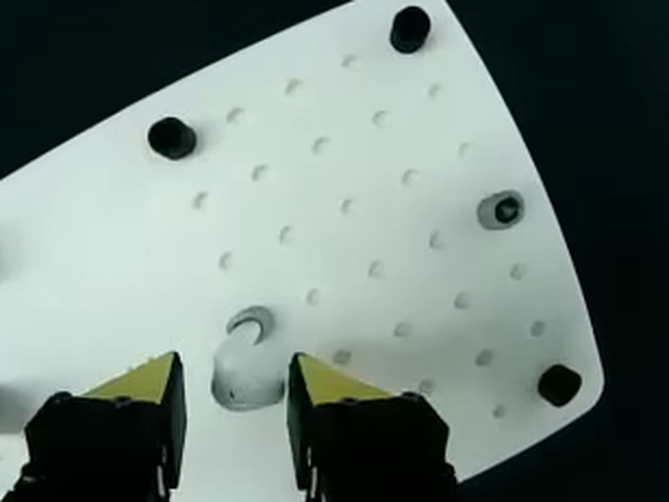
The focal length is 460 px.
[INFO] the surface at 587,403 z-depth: 0.138 meters
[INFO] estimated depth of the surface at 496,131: 0.135 meters
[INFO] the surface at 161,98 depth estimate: 0.133 meters
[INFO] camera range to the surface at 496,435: 0.138 meters
